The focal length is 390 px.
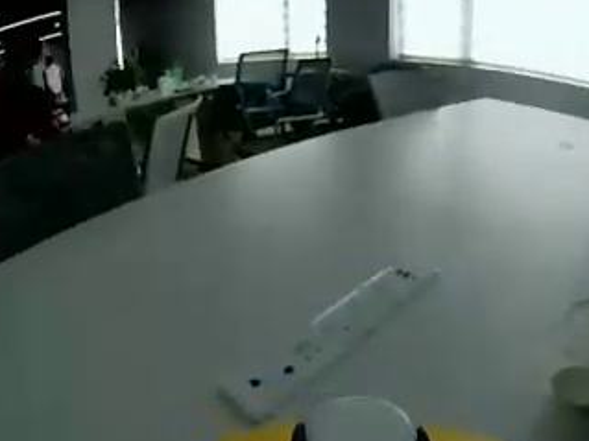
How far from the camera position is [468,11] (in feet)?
6.215

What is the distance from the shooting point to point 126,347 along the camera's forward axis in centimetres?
40.4

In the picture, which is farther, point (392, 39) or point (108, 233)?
point (392, 39)

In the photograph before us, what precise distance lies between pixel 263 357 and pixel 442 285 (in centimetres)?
21.2

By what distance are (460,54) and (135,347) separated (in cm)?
231.4

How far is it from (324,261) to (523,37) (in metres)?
1.997

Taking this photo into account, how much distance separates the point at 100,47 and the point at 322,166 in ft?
15.988

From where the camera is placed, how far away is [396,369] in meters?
0.323

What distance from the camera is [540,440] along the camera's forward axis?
0.728ft

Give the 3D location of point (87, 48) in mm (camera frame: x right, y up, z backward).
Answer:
(-2757, 2162, -4183)

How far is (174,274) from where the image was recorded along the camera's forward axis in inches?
20.64

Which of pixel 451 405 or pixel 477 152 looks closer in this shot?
pixel 451 405

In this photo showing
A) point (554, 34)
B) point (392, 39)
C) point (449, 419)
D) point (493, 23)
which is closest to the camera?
point (449, 419)

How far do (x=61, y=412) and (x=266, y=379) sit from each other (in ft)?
0.770

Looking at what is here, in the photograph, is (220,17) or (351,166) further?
(220,17)

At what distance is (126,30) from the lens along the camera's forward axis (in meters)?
4.833

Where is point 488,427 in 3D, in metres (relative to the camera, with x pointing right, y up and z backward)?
(0.145, -0.163, -0.248)

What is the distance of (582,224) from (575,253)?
0.092 m

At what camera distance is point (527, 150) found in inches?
30.00

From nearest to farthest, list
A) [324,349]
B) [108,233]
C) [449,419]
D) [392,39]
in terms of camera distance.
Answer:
[449,419] < [324,349] < [108,233] < [392,39]

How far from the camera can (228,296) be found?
0.462 m

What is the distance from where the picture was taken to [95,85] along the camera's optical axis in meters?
4.282

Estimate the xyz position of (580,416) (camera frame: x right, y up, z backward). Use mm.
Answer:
(225, -162, -226)
